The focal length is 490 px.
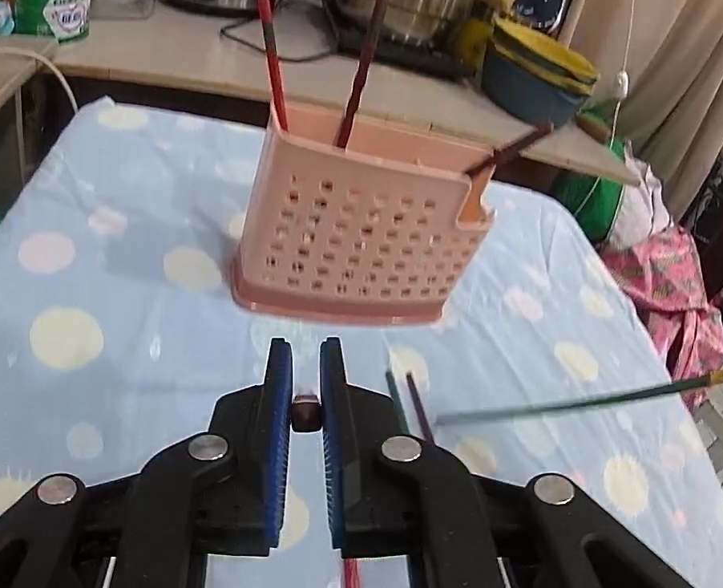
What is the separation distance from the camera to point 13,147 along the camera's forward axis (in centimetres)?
56.9

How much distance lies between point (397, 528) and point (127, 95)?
68.7 centimetres

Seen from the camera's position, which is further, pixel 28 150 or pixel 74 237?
pixel 28 150

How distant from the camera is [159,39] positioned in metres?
0.65

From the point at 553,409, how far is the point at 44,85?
830 millimetres

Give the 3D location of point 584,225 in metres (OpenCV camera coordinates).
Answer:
(0.510, -0.138, 1.033)

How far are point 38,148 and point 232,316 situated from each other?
62.2 cm

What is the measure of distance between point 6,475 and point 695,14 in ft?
5.27

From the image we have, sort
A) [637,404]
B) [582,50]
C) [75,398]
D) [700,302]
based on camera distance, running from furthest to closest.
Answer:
[582,50], [700,302], [637,404], [75,398]

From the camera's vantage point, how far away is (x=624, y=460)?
0.38m

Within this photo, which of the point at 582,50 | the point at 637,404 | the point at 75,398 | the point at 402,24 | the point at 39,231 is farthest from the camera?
the point at 582,50

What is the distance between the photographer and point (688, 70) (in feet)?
3.50

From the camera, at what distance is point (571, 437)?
38.5 centimetres

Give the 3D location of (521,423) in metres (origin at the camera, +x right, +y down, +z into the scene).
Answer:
(0.132, 0.108, 0.382)

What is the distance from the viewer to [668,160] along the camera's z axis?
48.39 inches

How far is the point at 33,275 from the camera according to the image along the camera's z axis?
0.31 metres

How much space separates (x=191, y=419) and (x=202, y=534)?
246 millimetres

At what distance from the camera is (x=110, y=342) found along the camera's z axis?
0.30 meters

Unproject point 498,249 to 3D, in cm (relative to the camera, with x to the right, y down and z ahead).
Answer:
(15.9, -4.8, 55.4)

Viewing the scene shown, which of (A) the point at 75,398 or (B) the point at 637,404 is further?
(B) the point at 637,404

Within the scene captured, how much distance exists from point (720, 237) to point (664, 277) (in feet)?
1.05

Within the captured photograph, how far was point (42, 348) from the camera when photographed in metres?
0.28

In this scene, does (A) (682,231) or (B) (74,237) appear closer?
(B) (74,237)
